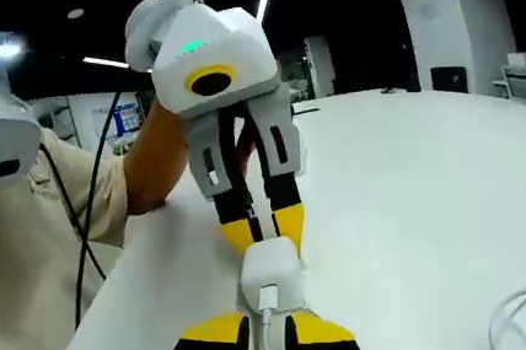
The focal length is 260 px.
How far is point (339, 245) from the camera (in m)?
0.209
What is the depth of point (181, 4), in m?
0.121
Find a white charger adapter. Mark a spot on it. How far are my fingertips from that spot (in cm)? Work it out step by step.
Where the fingertips would meet: pixel (287, 293), depth ≈ 12.8 cm
White charger adapter: pixel (270, 262), depth ≈ 15.1 cm
Forward = object depth - fingertip depth = 15.1 - 12.8 = 2.3 cm
Right of the fingertips ≈ -0.8 cm
Down from the fingertips ≈ -1.1 cm
Distance = √(forward² + right² + down²) = √(2.3² + (-0.8)² + (-1.1)²) = 2.7 cm
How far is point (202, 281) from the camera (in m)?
0.203
